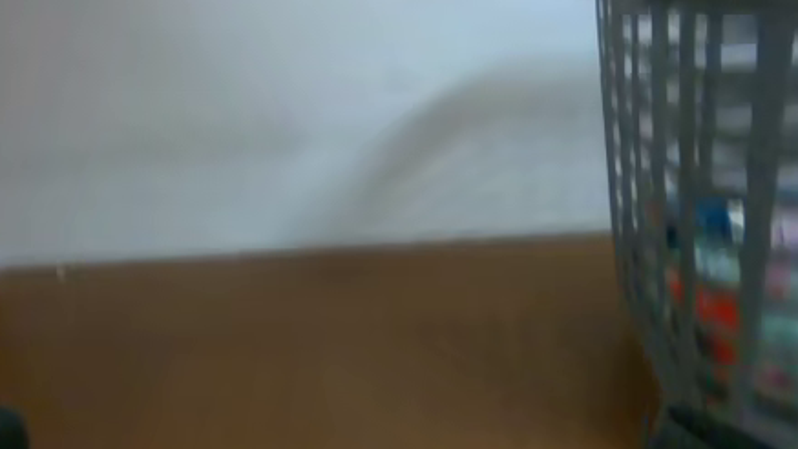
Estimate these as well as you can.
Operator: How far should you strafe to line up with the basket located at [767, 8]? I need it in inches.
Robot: right 5
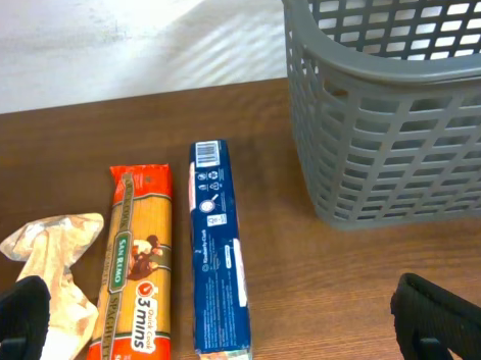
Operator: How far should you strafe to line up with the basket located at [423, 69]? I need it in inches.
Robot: right 5
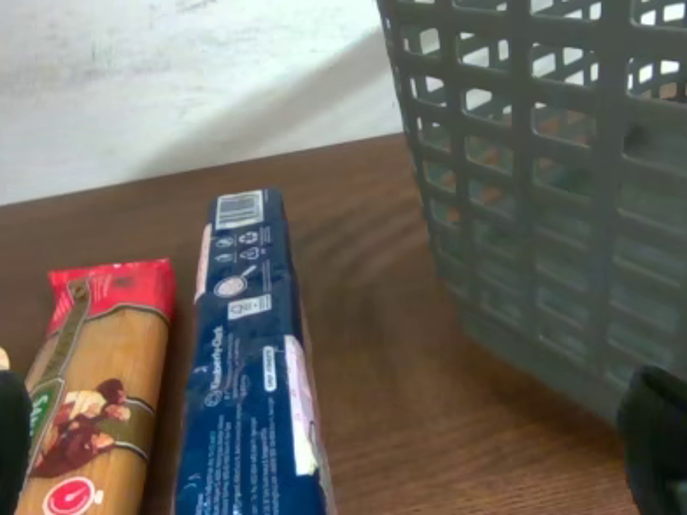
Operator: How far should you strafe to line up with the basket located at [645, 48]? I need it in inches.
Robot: right 3
